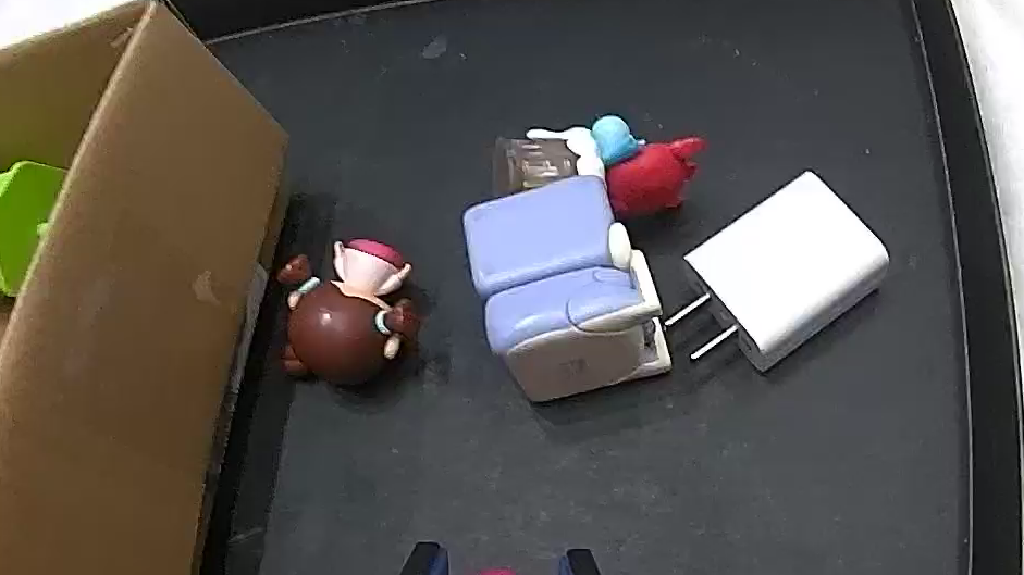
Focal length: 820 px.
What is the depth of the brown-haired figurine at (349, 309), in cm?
25.6
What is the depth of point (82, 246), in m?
0.192
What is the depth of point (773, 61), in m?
0.264
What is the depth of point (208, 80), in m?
0.234
